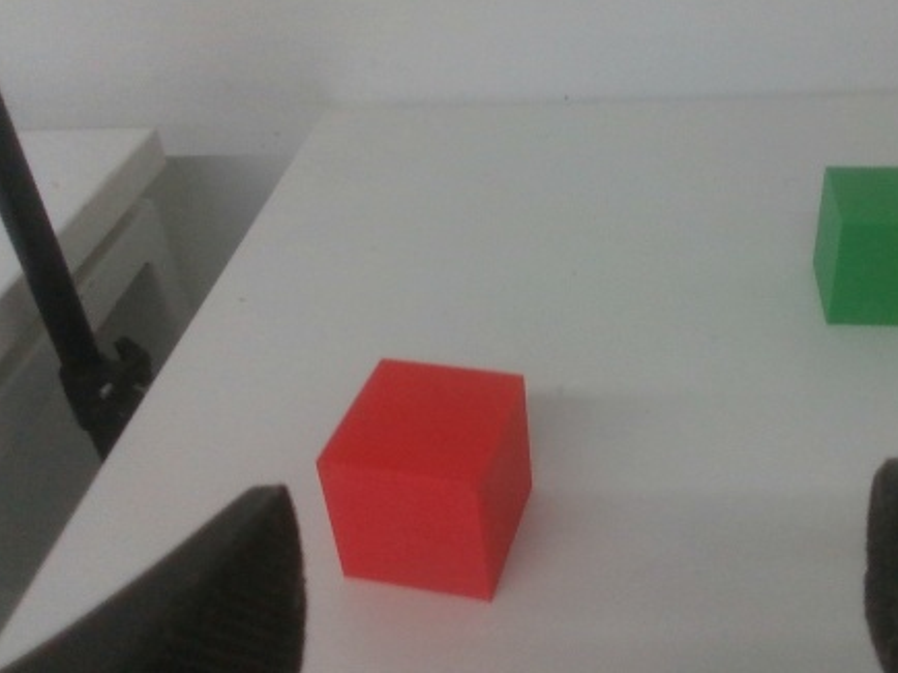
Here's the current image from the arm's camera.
Which of the two, the red cube at (427, 452) or the green cube at (896, 224), is closer to the fingers of the gripper?
a. the red cube b. the green cube
a
